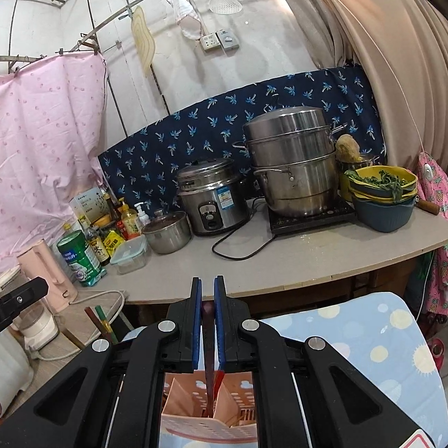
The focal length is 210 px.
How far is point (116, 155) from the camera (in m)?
1.023
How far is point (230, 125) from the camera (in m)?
0.843
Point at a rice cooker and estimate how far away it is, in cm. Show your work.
Pixel: (209, 185)
Opposite edges: (181, 202), (241, 190)
Size in pixels = √((241 − 181)² + (202 − 190)²) = 61 px
True size ≈ 22.2 cm
Depth = focal length × true size / size in pixels = 210 × 22.2 / 61 = 76.4 cm
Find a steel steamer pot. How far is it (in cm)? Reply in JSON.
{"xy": [289, 142], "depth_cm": 50.2}
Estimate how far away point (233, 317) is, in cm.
8.5
